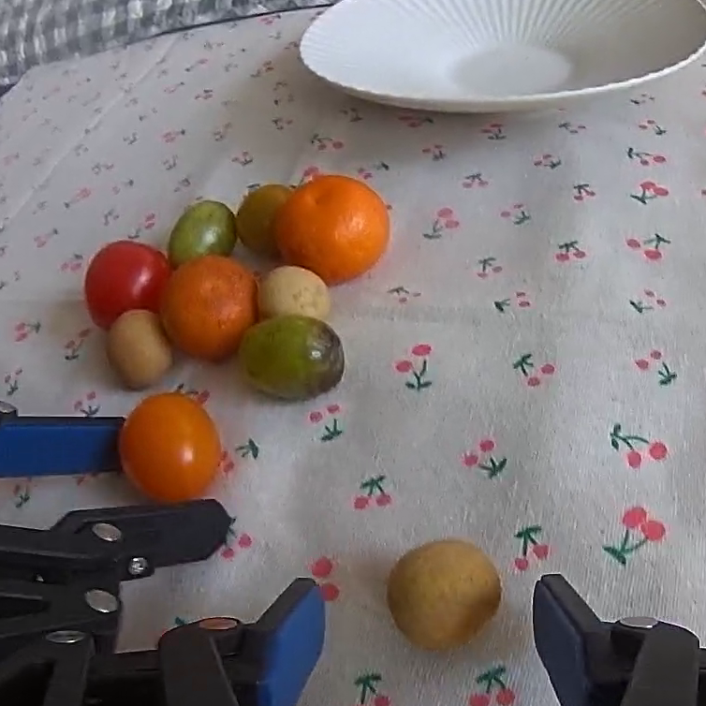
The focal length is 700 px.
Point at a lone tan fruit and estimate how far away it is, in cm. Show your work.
Position in the image: (444, 592)
Opposite edges: (397, 627), (490, 557)
Size in pixels = √((490 − 397)² + (627 − 557)²) = 116 px
Real size ≈ 2.8 cm
Distance = focal length × real size ÷ size in pixels = 700 × 2.8 ÷ 116 = 16.9 cm
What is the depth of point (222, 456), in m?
0.217
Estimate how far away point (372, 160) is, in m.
0.310
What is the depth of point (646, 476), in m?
0.191
